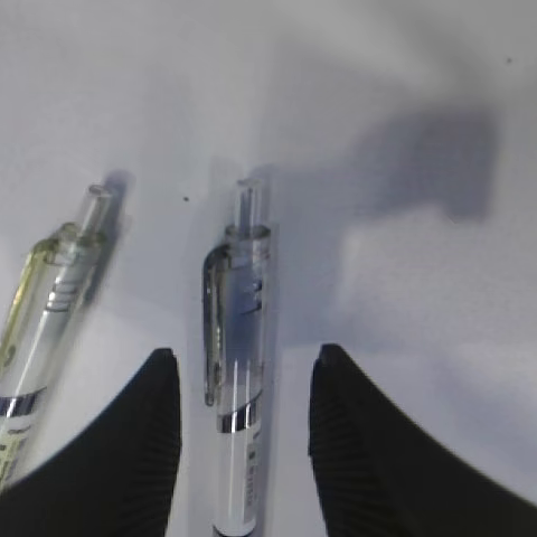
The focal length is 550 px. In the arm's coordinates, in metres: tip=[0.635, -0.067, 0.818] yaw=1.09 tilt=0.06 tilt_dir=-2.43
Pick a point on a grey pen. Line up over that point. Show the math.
Grey pen: at (241, 301)
Spot straight below the gripper: (242, 336)
Gap right in the picture ≈ 0.000 m
Gap up in the picture ≈ 0.009 m
Picture right, in the arm's axes = (cos(yaw), sin(yaw)) = (cos(1.09), sin(1.09)) = (0.462, 0.887)
Picture up, in the arm's axes = (-sin(yaw), cos(yaw)) = (-0.887, 0.462)
Move = gap right * picture right + gap up * picture up = 0.000 * (0.462, 0.887) + 0.009 * (-0.887, 0.462) = (-0.008, 0.004) m
New position = tip + move = (0.635, -0.067) + (-0.008, 0.004) = (0.627, -0.063) m
Length of the move = sqrt((-0.008)^2 + 0.004^2) = 0.009 m
Lined up already (within 0.02 m)? 0.009 < 0.02, so yes
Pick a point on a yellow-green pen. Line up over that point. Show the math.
Yellow-green pen: at (47, 324)
Spot straight below the gripper: (242, 336)
Gap right in the picture ≈ -0.046 m
Gap up in the picture ≈ 0.002 m
Picture right, in the arm's axes = (cos(yaw), sin(yaw)) = (cos(1.09), sin(1.09)) = (0.462, 0.887)
Picture up, in the arm's axes = (-sin(yaw), cos(yaw)) = (-0.887, 0.462)
Move = gap right * picture right + gap up * picture up = -0.046 * (0.462, 0.887) + 0.002 * (-0.887, 0.462) = (-0.023, -0.040) m
New position = tip + move = (0.635, -0.067) + (-0.023, -0.040) = (0.612, -0.107) m
Length of the move = sqrt((-0.023)^2 + (-0.040)^2) = 0.046 m
Lined up already (within 0.02 m)? 0.046 >= 0.02, so no
